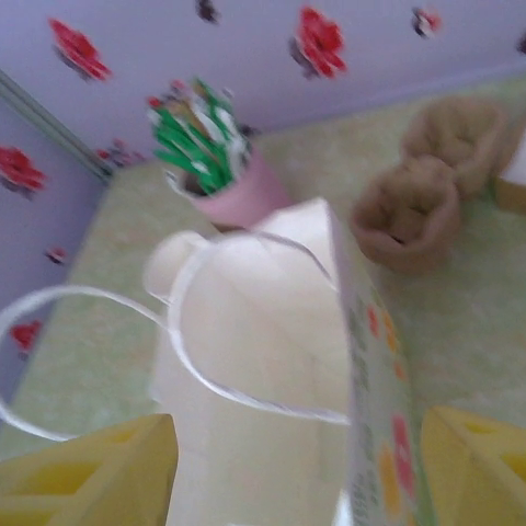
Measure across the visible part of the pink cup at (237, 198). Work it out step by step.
Physical size ≈ 10.2 cm
Endpoints: (208, 217), (275, 175)
Size in pixels = √((275 - 208)² + (217 - 175)²) = 79 px
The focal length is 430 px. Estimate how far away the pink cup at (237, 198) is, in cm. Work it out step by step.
Distance from the camera = focal length · physical size / size in pixels = 430 · 10.2 / 79 = 55.5 cm
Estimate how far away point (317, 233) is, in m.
0.29
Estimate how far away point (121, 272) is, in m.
0.76
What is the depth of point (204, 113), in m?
0.47
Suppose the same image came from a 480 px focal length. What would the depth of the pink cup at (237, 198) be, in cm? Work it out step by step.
Distance from the camera = focal length · physical size / size in pixels = 480 · 10.2 / 79 = 62.0 cm
